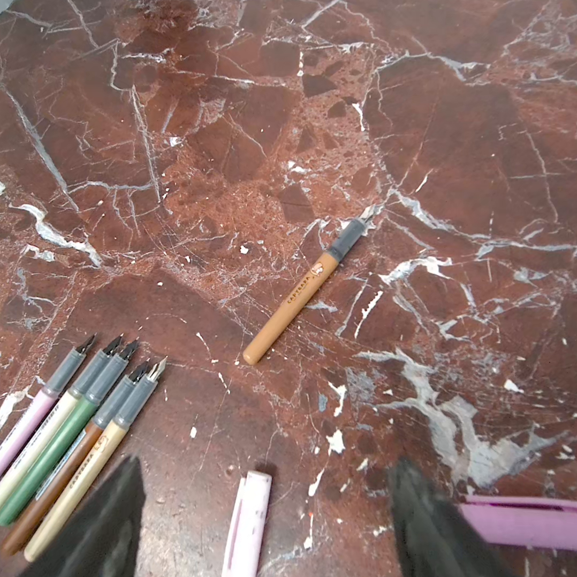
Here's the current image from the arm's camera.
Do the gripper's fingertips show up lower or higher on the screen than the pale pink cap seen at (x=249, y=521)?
higher
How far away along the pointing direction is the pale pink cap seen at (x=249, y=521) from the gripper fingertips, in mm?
47 millimeters
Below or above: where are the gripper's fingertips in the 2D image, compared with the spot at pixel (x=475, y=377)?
below
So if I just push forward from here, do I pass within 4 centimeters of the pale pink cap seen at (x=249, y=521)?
no
